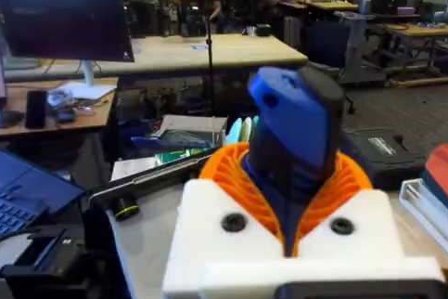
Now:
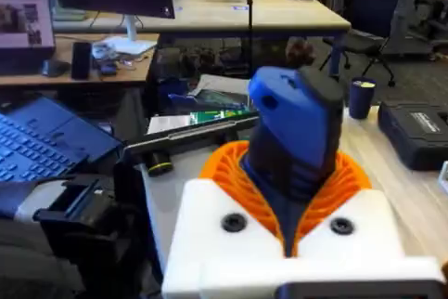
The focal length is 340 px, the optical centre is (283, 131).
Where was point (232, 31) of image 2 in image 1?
[193, 70]
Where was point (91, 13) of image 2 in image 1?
[45, 60]
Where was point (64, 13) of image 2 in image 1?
[16, 61]
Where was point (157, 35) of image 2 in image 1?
[116, 79]
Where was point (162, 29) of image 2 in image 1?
[121, 72]
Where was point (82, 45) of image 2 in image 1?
[36, 93]
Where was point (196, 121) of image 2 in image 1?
[161, 162]
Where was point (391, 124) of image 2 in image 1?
[352, 150]
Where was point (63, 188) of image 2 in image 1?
[29, 241]
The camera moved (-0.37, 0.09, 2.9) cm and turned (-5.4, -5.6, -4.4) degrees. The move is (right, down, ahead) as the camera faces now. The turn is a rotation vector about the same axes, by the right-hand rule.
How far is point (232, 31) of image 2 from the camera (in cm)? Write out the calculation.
In image 1: (193, 70)
Lens distortion: small
With the camera's turn undone = (193, 70) rotated by (5.4, 5.6, 4.4) degrees = (232, 32)
Disparity in y = 32 - 31 = 1 px, too small to triangulate
Depth by eye ~ 217.8 cm
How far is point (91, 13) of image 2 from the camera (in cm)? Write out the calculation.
In image 1: (45, 60)
Lens distortion: small
With the camera's turn undone = (45, 60) rotated by (5.4, 5.6, 4.4) degrees = (93, 15)
Disparity in x = 93 - 91 = 2 px, too small to triangulate
Depth by eye ~ 211.9 cm
